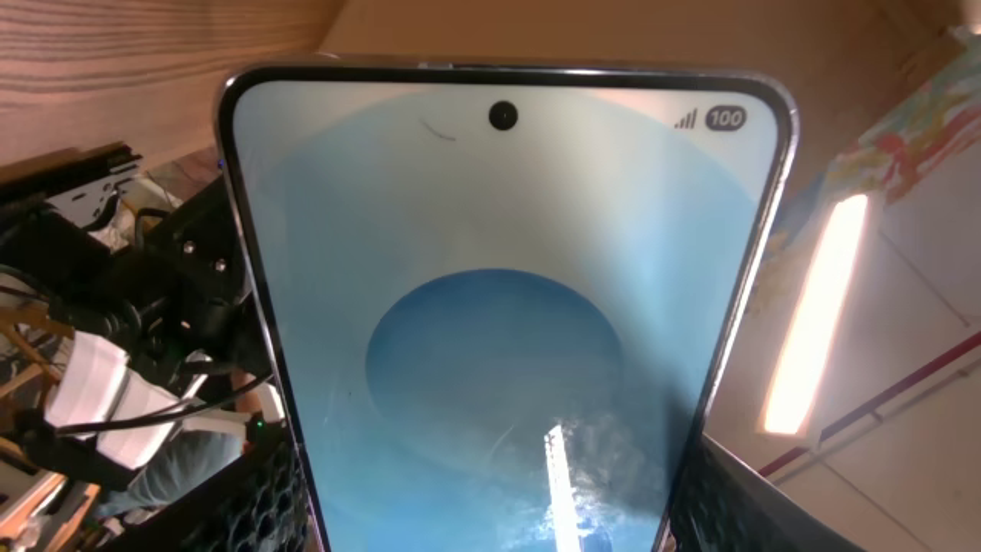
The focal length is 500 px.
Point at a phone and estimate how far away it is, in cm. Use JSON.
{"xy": [506, 216], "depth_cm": 6.6}
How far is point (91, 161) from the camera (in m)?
0.486
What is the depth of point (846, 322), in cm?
245.1
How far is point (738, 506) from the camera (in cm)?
6.7
